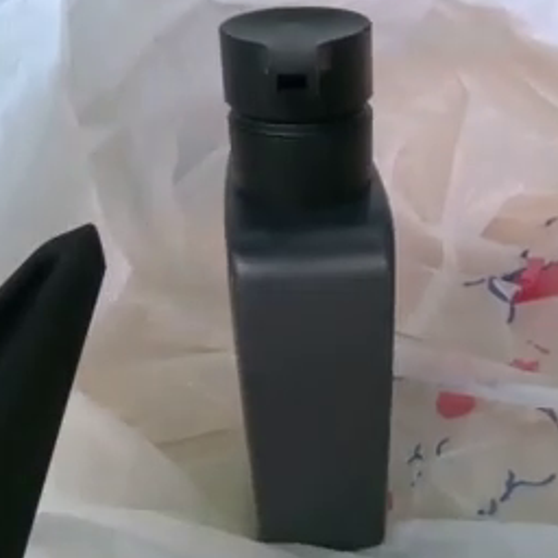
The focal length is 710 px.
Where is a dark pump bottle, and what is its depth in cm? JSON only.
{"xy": [308, 223], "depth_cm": 14.7}
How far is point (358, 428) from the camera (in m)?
0.166
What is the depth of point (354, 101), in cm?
14.2
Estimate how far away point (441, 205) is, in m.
0.326
